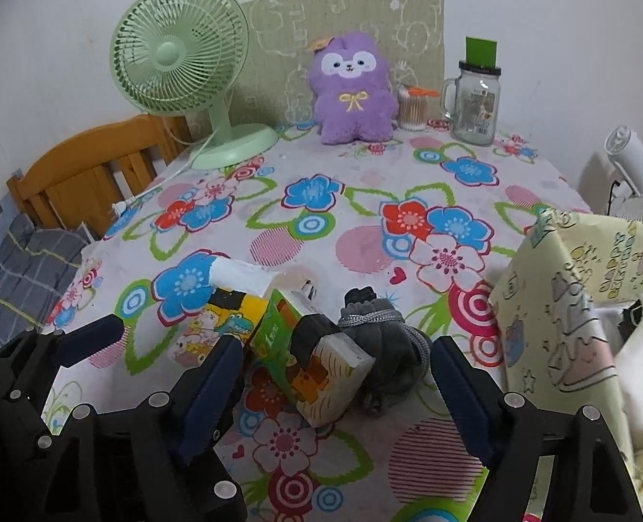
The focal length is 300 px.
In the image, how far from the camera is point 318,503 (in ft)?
0.409

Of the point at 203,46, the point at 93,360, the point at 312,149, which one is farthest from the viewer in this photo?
the point at 312,149

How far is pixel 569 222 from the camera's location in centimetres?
12.2

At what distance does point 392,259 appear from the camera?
254mm

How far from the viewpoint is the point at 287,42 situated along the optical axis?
0.450 metres

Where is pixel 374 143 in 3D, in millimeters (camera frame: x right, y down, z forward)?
(84, -191, 445)

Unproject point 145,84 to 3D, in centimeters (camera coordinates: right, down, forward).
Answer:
(-25.4, -25.0, 30.9)

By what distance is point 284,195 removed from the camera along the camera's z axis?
1.168 feet

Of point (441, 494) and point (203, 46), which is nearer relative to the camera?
point (441, 494)

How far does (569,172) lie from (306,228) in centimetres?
72.5

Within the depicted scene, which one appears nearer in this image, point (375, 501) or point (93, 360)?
point (375, 501)

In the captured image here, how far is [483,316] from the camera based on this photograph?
0.198 m

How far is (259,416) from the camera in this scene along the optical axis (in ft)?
0.555

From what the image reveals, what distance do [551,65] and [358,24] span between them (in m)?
0.425

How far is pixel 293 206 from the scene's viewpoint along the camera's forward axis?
334 millimetres

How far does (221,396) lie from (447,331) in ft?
0.542

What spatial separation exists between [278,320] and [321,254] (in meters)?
0.113

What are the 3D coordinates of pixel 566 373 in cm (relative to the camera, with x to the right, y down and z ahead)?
(10.5, 4.9, 8.7)

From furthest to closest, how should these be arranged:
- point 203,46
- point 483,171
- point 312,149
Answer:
point 312,149 > point 483,171 > point 203,46

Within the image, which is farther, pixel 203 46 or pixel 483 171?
pixel 483 171

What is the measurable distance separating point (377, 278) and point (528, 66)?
0.590 m

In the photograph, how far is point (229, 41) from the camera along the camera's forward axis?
298 millimetres

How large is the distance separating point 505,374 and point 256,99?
61.7cm
